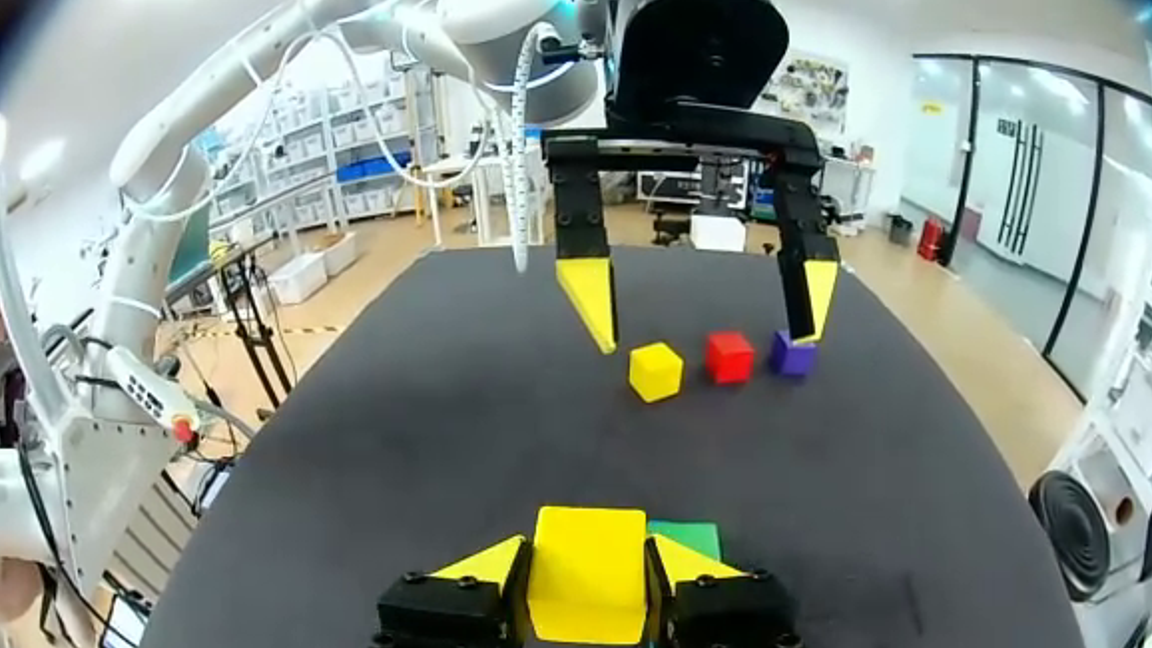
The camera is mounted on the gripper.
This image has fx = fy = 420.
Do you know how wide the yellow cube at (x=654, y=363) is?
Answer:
4.0 cm
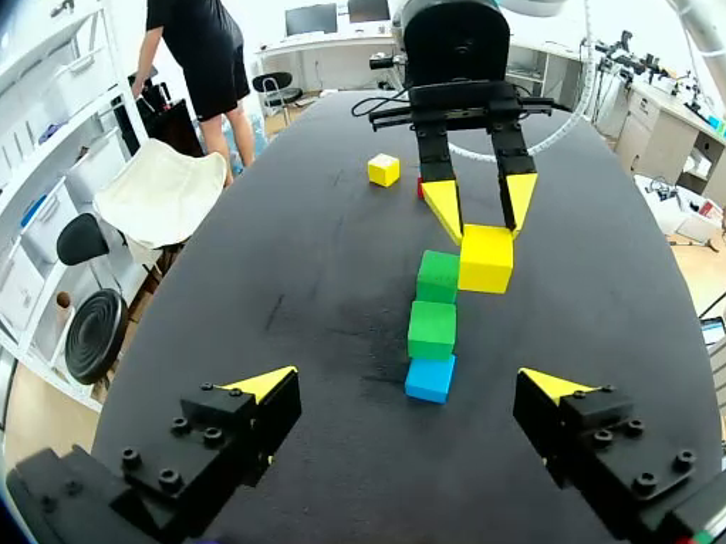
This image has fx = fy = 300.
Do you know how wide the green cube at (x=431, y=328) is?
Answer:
3.1 cm
